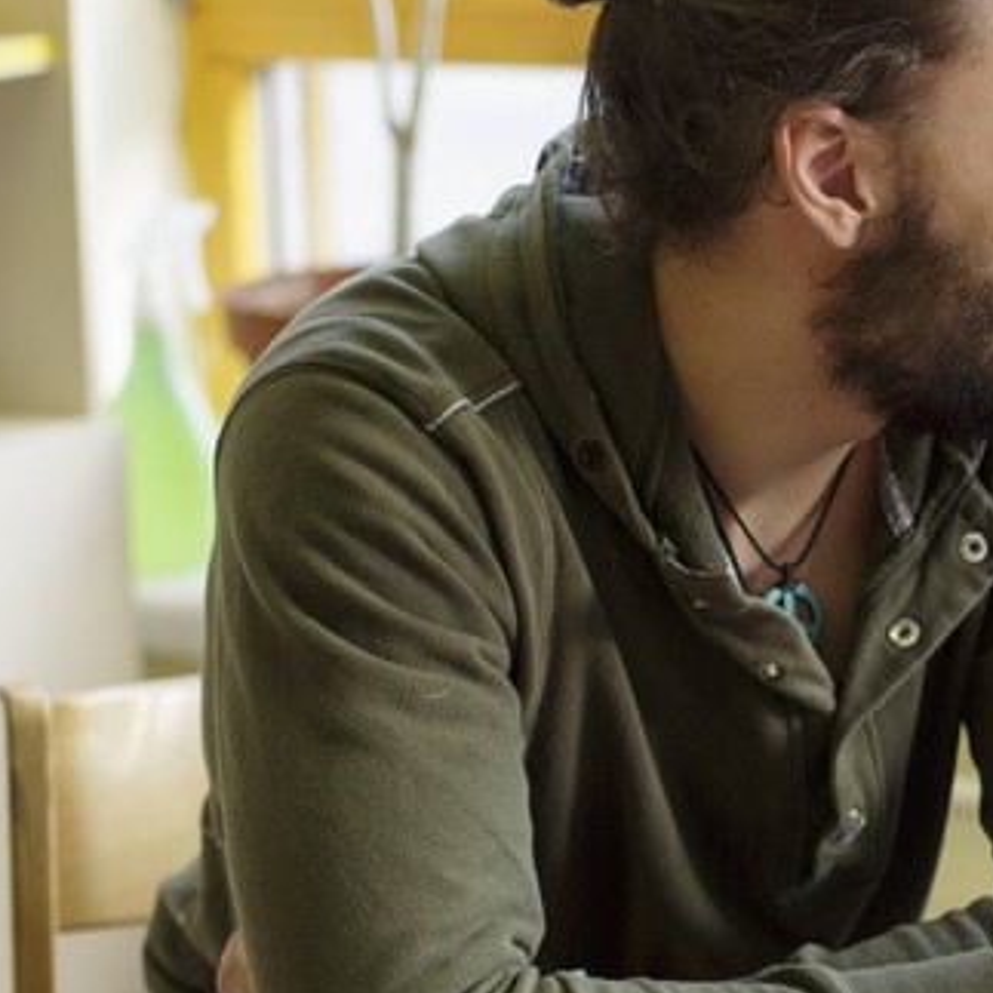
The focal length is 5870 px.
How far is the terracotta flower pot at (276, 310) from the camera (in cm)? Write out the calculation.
Opposite edges: (244, 361), (354, 265)
True size ≈ 7.9 cm
Size in pixels = sqrt((354 - 244)^2 + (361 - 265)^2) = 146 px
Distance = focal length * true size / size in pixels = 5870 * 7.9 / 146 = 317.6 cm
